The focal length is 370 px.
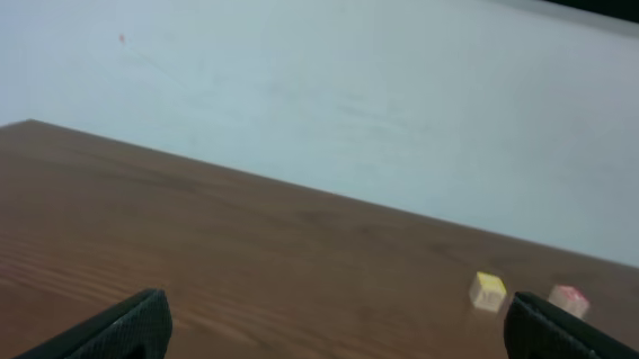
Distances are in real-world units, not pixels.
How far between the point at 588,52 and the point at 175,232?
2.148 ft

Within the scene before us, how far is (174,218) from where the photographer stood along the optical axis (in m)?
0.47

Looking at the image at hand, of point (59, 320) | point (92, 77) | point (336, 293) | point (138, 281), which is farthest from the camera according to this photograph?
point (92, 77)

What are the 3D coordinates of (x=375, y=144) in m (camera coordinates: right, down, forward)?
(0.097, -0.060, 0.625)

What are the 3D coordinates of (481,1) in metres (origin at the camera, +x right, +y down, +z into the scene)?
(0.244, -0.267, 0.536)

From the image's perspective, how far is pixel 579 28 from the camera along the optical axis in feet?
1.76

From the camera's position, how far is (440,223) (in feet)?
2.04

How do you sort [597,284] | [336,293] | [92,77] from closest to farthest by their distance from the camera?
[336,293] < [597,284] < [92,77]

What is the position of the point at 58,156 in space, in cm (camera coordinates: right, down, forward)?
(-39.3, -3.4, 56.2)

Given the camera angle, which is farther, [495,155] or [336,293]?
[495,155]

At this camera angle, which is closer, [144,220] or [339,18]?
[144,220]

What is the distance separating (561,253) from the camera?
0.61 meters

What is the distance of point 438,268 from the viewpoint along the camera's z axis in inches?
19.39

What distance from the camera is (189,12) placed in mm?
579

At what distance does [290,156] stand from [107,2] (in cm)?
37.5

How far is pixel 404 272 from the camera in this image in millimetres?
468

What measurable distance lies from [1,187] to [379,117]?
524 millimetres

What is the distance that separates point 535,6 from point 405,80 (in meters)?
0.22

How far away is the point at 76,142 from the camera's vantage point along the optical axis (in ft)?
2.03

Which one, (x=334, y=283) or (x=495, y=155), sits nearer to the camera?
(x=334, y=283)

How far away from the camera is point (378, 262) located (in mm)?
478

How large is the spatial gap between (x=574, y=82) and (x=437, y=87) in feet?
0.71

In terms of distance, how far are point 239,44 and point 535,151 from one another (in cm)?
52.2
